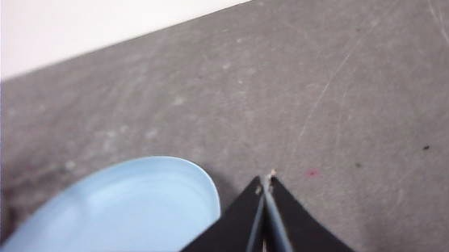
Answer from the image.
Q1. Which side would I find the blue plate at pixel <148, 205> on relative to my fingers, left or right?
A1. left

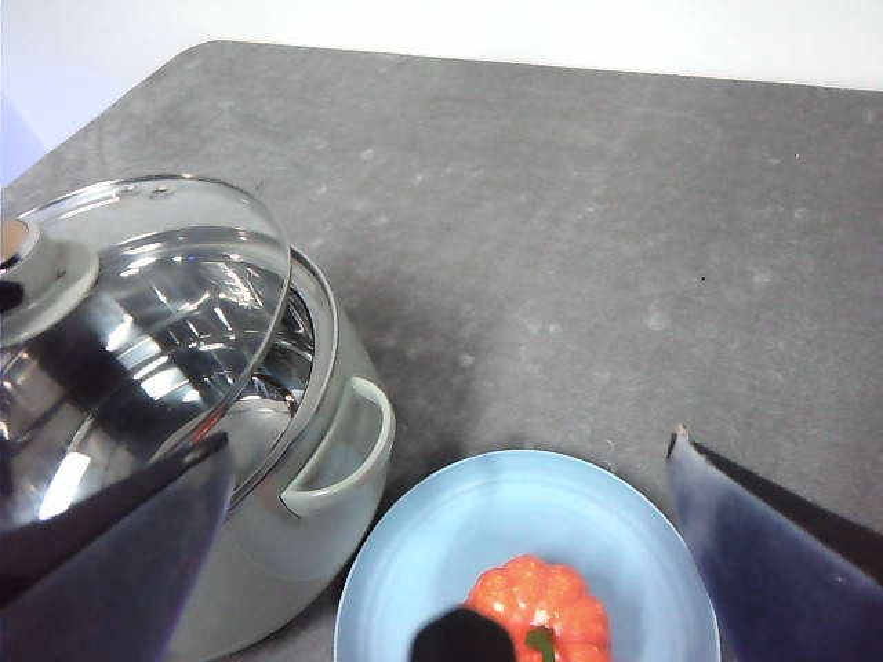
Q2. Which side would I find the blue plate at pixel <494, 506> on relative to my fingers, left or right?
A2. right

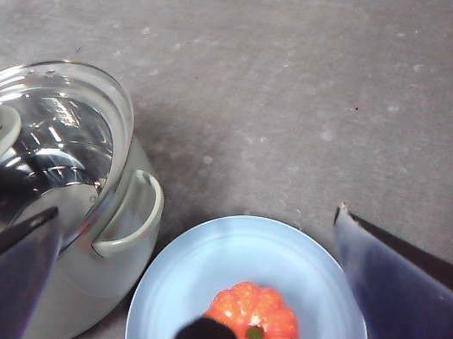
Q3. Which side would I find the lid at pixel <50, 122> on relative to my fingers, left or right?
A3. left

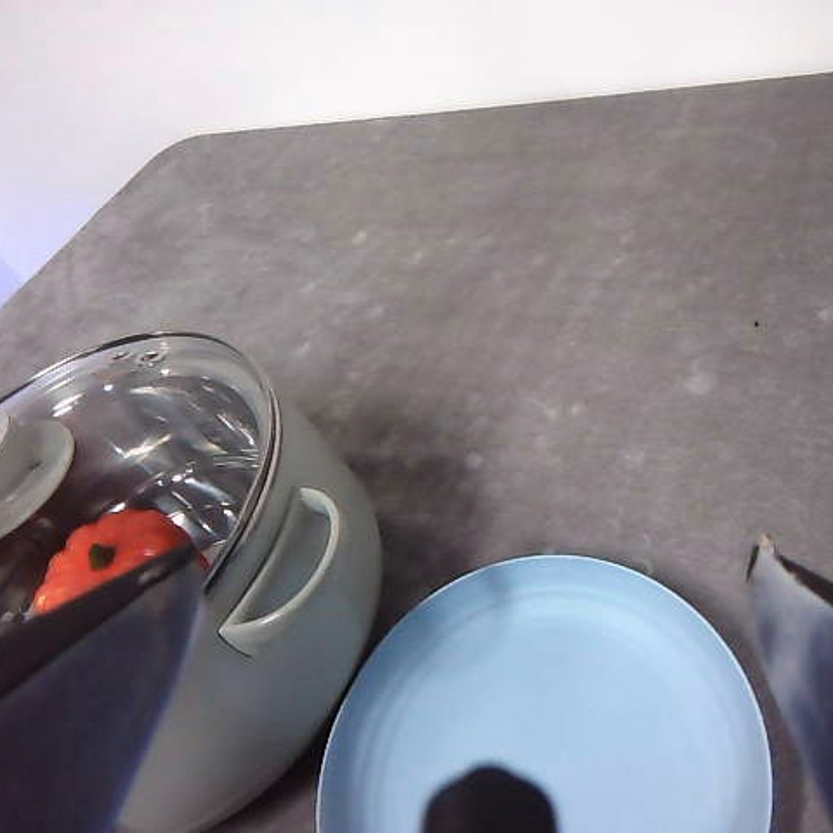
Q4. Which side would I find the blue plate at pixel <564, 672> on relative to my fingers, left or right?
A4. right

